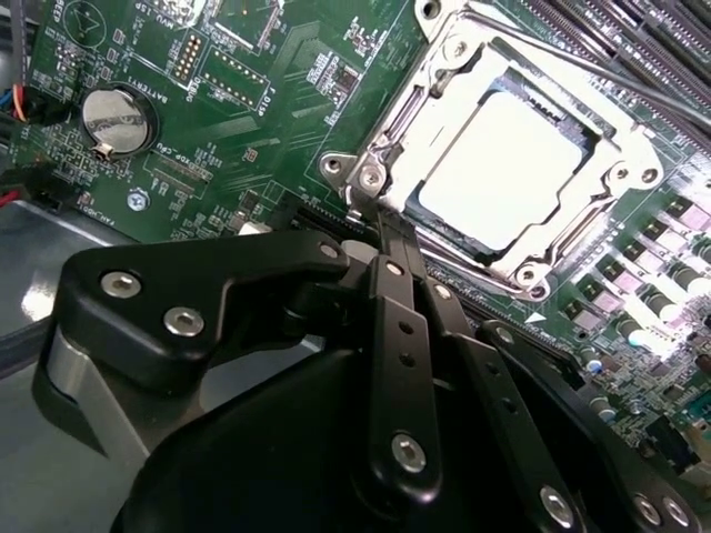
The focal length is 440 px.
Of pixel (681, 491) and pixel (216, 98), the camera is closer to pixel (216, 98).
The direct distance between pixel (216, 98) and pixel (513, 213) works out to 11 centimeters.
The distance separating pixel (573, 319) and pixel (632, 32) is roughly 10 centimeters.
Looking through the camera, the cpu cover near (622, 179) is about 15 centimeters away.
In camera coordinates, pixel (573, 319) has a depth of 17 centimeters.
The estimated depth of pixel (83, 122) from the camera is 14 centimeters.
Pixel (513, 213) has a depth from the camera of 15 centimeters.
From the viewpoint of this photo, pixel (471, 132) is 14 centimeters away.
